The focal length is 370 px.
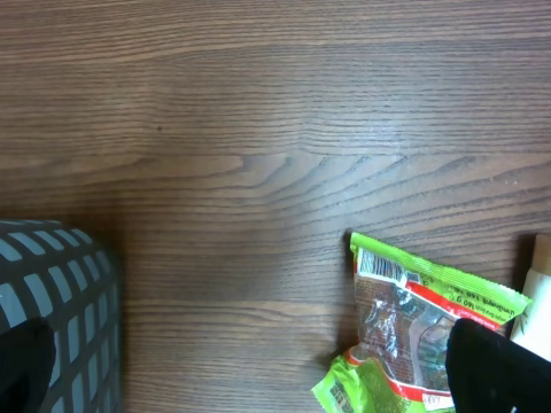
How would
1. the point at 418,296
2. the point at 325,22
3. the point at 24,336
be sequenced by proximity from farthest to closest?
the point at 325,22 > the point at 418,296 > the point at 24,336

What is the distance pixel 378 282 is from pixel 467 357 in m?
0.196

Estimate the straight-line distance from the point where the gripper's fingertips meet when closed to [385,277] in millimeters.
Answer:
207

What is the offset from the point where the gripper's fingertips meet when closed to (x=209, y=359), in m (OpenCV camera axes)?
(-0.049, 0.100, 0.227)

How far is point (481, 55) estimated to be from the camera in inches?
12.14

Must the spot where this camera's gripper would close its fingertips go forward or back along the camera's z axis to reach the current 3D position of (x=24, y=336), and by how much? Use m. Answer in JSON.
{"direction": "back", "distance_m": 0.019}

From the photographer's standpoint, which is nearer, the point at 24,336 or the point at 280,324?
the point at 24,336

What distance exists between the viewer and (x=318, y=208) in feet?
1.030

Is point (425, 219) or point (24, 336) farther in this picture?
point (425, 219)

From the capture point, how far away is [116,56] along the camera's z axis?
0.301m

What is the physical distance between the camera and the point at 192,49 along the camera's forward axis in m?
0.303

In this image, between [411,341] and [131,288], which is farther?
[131,288]

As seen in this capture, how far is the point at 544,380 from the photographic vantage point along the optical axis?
6.7 cm

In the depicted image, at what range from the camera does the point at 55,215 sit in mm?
310

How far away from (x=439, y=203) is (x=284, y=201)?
0.127 metres

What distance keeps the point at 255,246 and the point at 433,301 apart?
142 millimetres

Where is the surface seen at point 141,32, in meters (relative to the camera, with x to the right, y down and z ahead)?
(-0.111, -0.145, 0.301)

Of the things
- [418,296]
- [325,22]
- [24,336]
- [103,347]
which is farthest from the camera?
[325,22]

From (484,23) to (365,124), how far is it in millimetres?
121

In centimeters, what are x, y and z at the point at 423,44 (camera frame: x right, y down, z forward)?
(11.7, -13.0, 30.7)

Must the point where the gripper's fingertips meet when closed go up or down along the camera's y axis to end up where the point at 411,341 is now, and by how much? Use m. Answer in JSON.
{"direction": "down", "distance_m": 0.066}

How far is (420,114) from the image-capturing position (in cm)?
31.0

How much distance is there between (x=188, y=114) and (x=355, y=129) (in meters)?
0.138

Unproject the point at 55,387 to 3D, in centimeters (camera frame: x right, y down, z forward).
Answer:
(-10.6, 8.7, 16.9)

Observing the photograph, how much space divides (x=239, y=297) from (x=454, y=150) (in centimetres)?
21.4

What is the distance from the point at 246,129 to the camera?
1.011ft

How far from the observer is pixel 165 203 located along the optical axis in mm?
311
